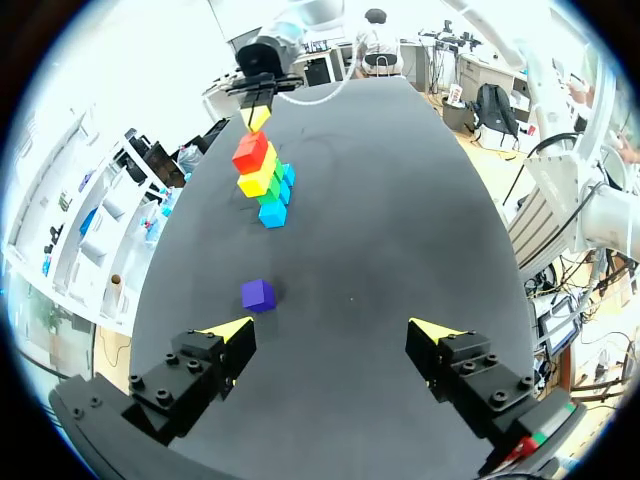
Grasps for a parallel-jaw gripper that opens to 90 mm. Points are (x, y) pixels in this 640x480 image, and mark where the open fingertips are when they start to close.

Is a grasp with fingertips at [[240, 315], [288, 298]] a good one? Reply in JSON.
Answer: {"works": true}

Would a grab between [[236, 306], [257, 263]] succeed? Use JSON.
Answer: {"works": false, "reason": "slips"}

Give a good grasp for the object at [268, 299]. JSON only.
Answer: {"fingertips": [[249, 321], [273, 276]]}

